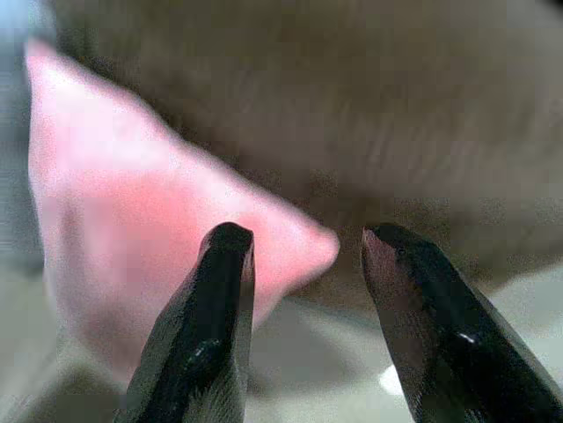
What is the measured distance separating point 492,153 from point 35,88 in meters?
0.388

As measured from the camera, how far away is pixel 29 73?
299 mm

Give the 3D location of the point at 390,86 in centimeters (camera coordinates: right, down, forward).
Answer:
(9.3, -10.3, 30.1)

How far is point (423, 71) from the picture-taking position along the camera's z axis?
0.314m

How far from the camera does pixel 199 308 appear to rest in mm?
63

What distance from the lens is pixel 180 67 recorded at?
30.5 centimetres

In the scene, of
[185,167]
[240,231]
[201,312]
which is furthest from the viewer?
[185,167]

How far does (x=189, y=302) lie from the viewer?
0.211ft

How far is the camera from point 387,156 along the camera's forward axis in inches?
11.32

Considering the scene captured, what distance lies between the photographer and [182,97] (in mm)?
304

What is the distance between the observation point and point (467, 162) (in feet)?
0.958

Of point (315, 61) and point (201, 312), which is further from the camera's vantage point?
point (315, 61)

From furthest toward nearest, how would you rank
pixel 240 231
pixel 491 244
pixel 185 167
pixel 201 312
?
pixel 491 244 → pixel 185 167 → pixel 240 231 → pixel 201 312

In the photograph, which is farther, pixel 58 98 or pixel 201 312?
pixel 58 98

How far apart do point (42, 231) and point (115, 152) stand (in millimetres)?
98

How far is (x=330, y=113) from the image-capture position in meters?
0.290

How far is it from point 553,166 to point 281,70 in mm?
251

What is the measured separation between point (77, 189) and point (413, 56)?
12.24 inches

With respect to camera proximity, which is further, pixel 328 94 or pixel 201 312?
pixel 328 94

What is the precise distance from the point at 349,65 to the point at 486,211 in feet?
0.570

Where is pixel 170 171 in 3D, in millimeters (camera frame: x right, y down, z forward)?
(-85, -29, 274)

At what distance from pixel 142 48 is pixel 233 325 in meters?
0.324

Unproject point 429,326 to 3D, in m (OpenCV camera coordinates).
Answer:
(0.027, 0.021, 0.063)
